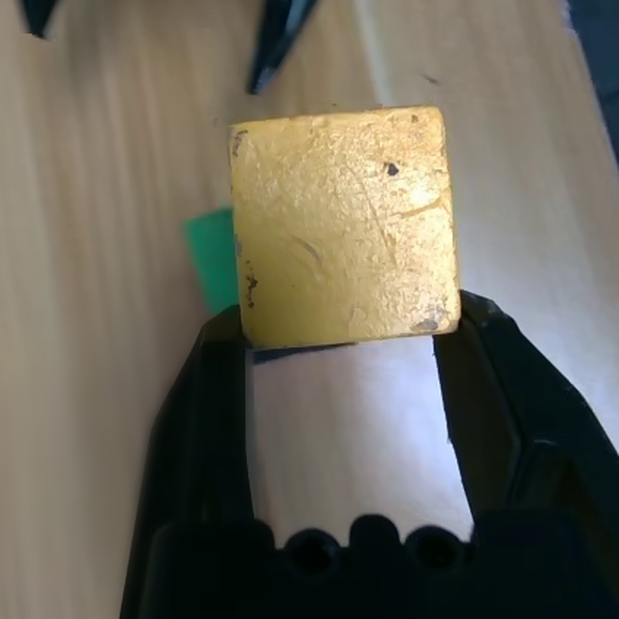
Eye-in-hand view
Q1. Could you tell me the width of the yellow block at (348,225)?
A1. approx. 3.6 cm

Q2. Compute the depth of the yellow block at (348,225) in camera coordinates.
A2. approx. 9.8 cm

